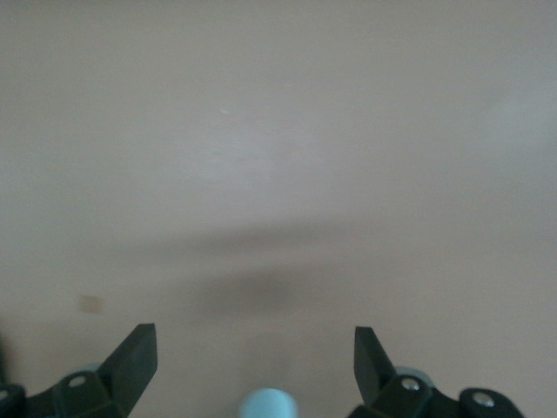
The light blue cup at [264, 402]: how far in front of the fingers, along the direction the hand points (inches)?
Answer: 11.0
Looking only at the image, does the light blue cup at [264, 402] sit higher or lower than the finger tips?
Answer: lower
